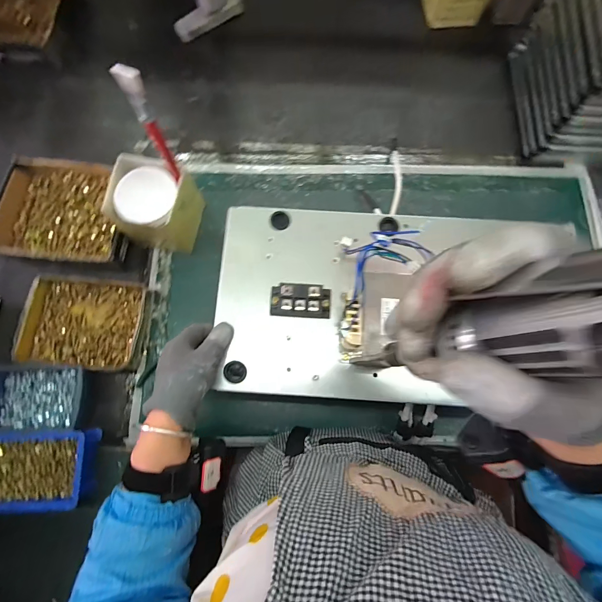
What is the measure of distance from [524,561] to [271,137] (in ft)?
2.280

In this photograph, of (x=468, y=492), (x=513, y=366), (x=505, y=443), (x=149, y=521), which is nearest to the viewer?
(x=513, y=366)

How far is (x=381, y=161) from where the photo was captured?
642mm

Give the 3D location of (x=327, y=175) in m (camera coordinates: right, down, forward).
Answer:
(0.052, -0.244, 0.635)

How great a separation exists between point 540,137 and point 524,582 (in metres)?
0.688

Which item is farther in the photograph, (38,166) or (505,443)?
(38,166)

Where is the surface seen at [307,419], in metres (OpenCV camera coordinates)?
(0.011, 0.191, 0.529)

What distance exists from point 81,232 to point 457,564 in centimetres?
66.5

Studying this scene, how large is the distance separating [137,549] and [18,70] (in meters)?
0.886

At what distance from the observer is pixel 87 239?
1.838 feet

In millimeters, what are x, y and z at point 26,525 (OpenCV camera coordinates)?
(-425, 347, 508)

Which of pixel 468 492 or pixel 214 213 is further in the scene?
pixel 214 213

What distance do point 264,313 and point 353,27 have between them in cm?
72.6

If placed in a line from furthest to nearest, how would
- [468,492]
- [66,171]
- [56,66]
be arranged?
[56,66]
[66,171]
[468,492]

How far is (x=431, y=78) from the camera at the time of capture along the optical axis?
2.284ft

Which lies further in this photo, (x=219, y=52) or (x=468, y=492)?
(x=219, y=52)

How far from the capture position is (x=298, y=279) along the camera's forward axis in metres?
0.452

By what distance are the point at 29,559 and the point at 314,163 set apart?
81.3 centimetres

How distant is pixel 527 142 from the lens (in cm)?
62.6

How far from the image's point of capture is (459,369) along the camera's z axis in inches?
5.27

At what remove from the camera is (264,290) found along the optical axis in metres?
0.443

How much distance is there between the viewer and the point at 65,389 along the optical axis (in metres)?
0.501

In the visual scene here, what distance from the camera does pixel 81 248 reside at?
555 millimetres
